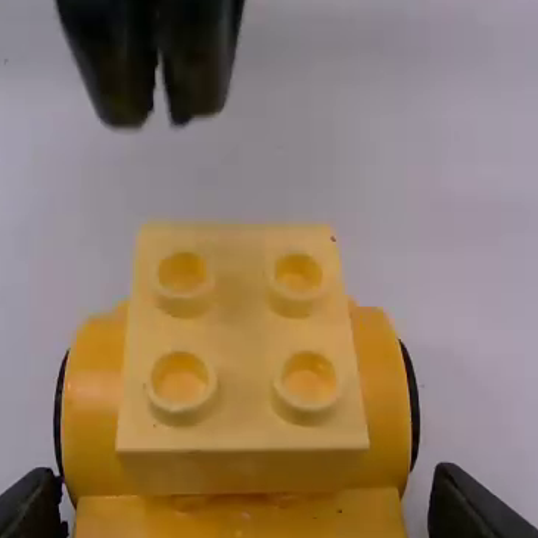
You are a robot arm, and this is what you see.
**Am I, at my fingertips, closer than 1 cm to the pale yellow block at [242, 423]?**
no

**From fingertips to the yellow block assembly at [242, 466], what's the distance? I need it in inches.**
0.7 in

